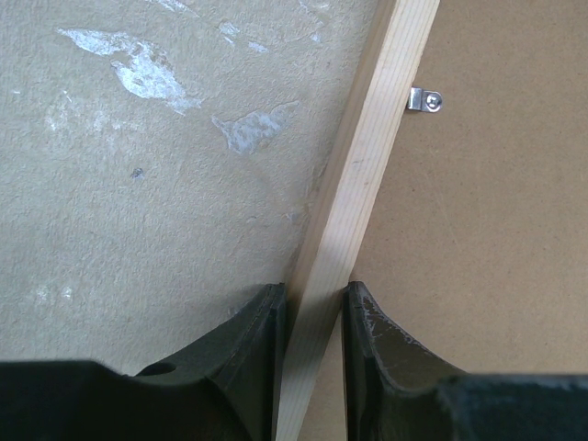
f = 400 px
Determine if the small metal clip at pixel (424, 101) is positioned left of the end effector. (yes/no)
No.
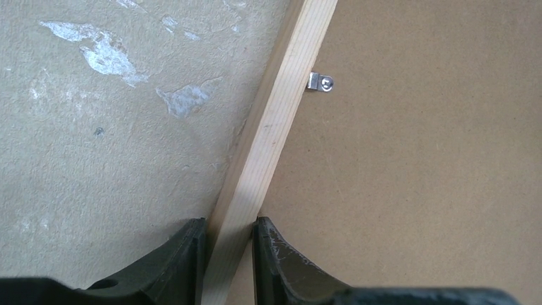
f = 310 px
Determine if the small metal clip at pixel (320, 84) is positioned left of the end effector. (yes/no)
No.
